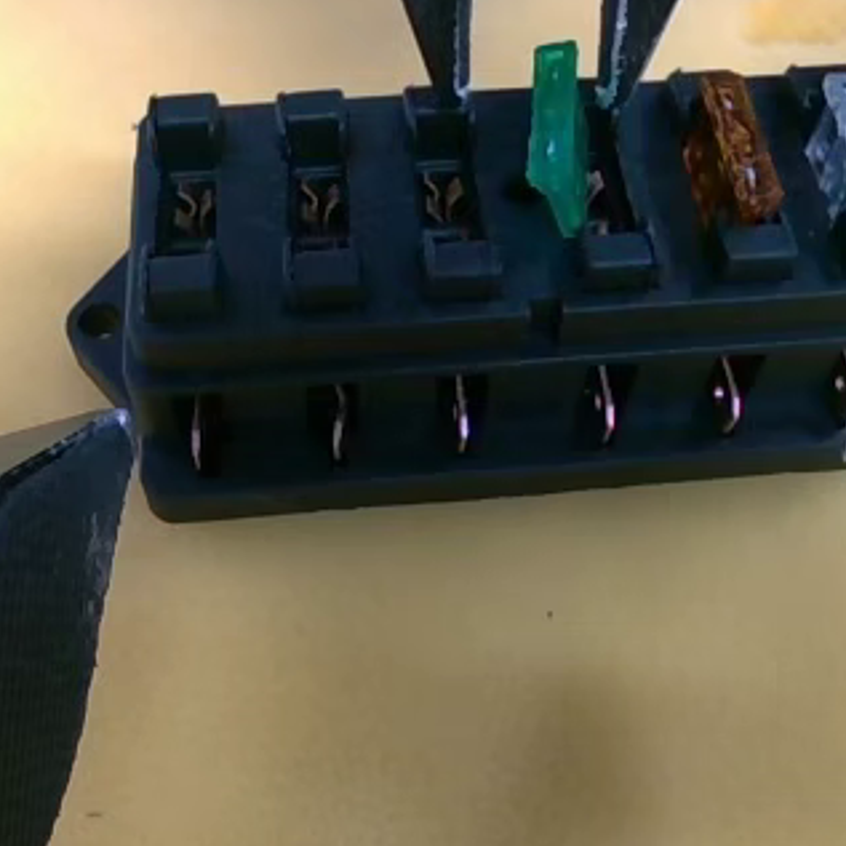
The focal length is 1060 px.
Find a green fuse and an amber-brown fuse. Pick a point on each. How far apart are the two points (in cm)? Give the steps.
Green fuse: at (559, 142), depth ≈ 13.1 cm
Amber-brown fuse: at (724, 148), depth ≈ 13.3 cm
Gap in the image plane ≈ 2.1 cm
Depth gap = 13.3 − 13.1 = 0.2 cm
Distance = √(gap in the image plane² + depth gap²) = √(2.1² + 0.2²) = 2.1 cm
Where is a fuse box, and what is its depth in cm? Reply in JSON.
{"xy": [513, 302], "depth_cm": 12.6}
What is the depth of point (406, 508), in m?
0.145
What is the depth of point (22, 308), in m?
0.159
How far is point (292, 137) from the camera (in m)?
0.137
